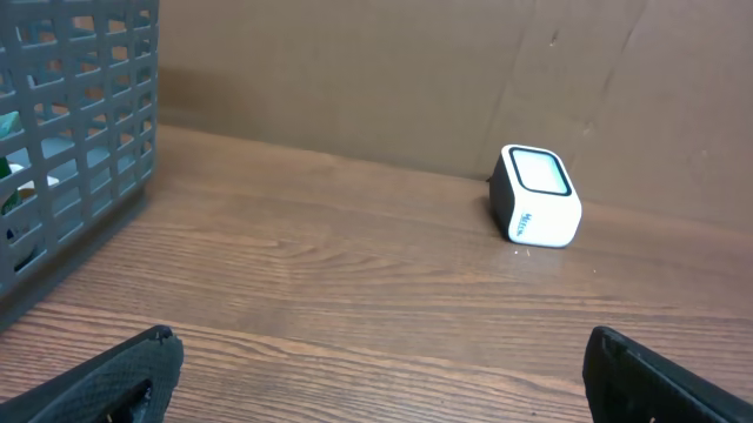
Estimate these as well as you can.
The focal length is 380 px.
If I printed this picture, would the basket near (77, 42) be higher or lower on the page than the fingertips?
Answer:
higher
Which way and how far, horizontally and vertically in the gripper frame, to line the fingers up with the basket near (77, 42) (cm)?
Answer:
20.2 cm left / 6.3 cm up
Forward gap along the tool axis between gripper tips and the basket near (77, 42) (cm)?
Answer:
around 20.8 cm
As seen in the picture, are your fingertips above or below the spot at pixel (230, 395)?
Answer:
above
